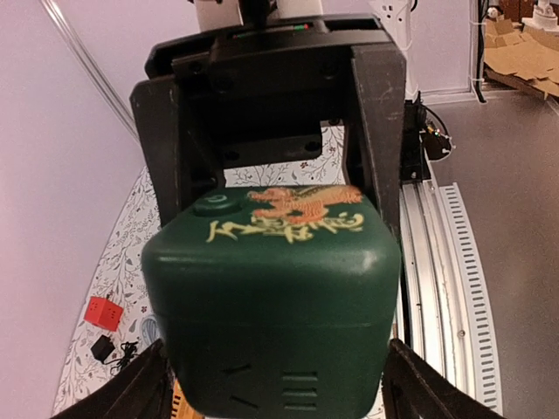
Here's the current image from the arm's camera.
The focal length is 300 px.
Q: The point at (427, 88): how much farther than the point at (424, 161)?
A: My estimate is 13.1 cm.
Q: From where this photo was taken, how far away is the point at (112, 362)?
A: The depth is 49.9 cm.
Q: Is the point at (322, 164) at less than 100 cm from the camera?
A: yep
